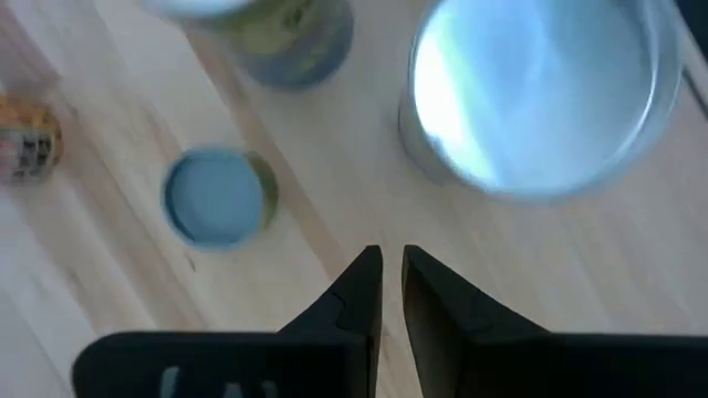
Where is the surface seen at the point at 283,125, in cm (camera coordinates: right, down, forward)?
(-4.2, -4.1, 19.2)

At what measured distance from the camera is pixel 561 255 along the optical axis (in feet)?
0.62

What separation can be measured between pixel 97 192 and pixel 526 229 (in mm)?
285

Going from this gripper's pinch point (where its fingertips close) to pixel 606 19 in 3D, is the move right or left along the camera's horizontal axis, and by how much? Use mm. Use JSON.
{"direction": "right", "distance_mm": 52}

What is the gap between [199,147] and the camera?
244mm

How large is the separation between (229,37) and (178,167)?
12.3cm

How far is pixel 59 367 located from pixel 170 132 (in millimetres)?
198

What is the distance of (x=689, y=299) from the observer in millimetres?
186

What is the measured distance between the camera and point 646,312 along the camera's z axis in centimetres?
18.8

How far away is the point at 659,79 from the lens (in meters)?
0.09

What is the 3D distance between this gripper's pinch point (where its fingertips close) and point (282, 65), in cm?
9.6

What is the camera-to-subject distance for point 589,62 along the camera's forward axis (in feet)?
0.30

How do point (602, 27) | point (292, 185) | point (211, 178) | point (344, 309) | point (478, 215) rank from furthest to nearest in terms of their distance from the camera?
point (292, 185), point (211, 178), point (478, 215), point (602, 27), point (344, 309)

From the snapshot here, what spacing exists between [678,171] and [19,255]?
428 millimetres

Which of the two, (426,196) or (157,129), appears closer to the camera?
(426,196)

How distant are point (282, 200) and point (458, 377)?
0.20 metres

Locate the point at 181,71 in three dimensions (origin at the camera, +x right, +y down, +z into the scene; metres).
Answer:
(-0.122, -0.089, 0.241)

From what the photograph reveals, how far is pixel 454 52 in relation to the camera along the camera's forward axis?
97 mm

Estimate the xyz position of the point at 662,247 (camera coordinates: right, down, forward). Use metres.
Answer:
(0.160, 0.025, 0.185)

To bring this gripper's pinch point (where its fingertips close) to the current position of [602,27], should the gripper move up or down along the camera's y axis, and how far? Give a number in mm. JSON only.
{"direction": "up", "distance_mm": 63}

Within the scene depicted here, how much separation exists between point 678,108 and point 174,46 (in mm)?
302

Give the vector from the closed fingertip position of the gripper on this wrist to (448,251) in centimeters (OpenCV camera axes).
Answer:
(3.7, 0.9, 8.4)

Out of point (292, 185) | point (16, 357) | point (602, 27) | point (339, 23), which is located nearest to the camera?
point (602, 27)

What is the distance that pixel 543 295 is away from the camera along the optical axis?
191mm

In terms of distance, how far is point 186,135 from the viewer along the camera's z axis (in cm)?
24.4

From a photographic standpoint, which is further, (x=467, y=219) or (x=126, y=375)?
(x=467, y=219)
